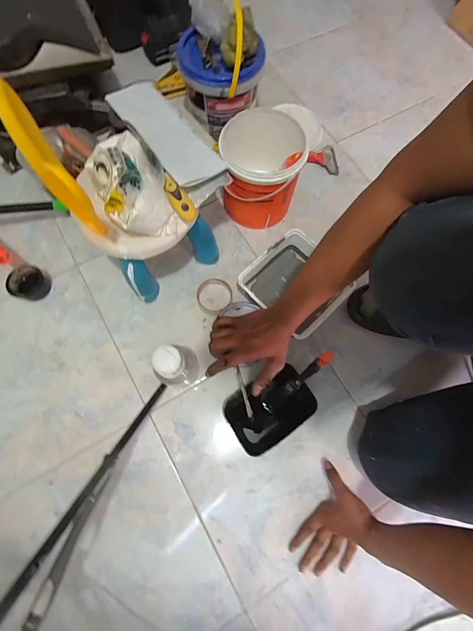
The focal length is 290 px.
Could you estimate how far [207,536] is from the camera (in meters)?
0.556

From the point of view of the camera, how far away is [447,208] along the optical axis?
0.867ft

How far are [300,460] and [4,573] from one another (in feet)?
1.870

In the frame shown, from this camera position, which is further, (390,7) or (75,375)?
(390,7)

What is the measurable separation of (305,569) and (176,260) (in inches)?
27.01

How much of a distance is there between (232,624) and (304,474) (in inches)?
10.87

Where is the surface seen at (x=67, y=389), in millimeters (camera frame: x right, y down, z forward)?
(-354, 155, 616)

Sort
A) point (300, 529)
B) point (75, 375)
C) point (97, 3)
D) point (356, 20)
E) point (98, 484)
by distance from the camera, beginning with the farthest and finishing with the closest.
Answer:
point (356, 20) → point (97, 3) → point (75, 375) → point (300, 529) → point (98, 484)

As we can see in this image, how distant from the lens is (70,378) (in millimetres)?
623

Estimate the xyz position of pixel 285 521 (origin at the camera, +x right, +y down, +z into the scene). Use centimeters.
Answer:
(9.4, 39.8, 56.5)

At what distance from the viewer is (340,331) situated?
69.5cm

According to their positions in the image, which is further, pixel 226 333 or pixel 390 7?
pixel 390 7

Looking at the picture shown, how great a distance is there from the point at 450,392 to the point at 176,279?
0.585 metres

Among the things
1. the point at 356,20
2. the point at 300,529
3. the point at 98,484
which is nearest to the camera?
the point at 98,484

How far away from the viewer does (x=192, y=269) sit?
2.355 feet

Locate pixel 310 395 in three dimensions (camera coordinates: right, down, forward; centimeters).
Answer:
(15.0, 16.3, 59.9)

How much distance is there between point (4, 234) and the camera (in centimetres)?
71.7

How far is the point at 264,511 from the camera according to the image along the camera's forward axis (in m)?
0.570

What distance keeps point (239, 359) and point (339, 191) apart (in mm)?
586

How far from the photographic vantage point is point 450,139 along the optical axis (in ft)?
0.823

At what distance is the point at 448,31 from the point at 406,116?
410 millimetres

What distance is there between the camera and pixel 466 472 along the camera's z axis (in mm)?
419
